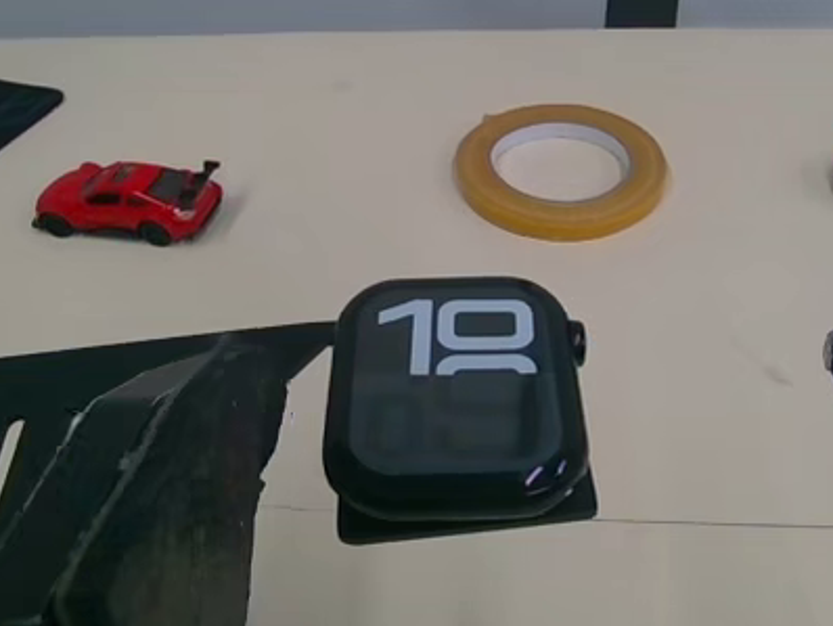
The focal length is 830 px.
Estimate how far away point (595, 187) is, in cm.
45.7
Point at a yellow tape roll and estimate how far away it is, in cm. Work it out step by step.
Pixel: (522, 214)
Opposite edges: (455, 172), (666, 172)
Size in pixels = 666 - 455 = 211 px
True size ~ 11.5 cm
Depth = focal length * true size / size in pixels = 830 * 11.5 / 211 = 45.2 cm
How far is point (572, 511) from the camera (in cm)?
10.5
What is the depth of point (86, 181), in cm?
45.5
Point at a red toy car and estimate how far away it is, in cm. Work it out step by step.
Pixel: (158, 204)
Opposite edges: (36, 206), (218, 203)
Size in pixels = sqrt((218 - 36)**2 + (206 - 203)**2) = 182 px
True size ~ 10.0 cm
Depth = focal length * true size / size in pixels = 830 * 10.0 / 182 = 45.6 cm
